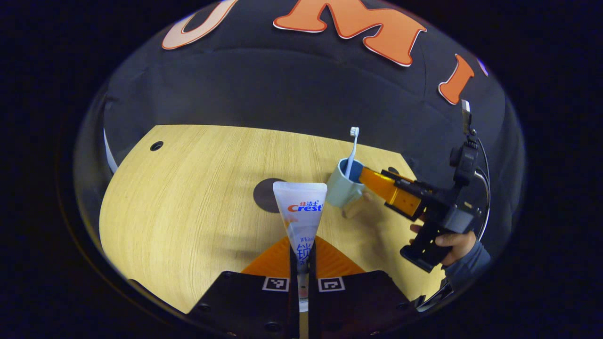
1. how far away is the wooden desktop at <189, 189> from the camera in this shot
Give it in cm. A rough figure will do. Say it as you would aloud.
twenty-eight centimetres
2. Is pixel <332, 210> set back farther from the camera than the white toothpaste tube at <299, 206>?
yes
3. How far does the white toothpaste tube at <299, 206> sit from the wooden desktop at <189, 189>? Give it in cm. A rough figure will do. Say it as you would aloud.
thirty-one centimetres
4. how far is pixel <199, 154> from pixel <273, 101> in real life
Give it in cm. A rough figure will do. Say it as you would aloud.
twenty-nine centimetres
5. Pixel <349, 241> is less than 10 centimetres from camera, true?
no
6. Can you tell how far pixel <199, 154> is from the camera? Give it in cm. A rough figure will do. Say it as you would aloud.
thirty-six centimetres
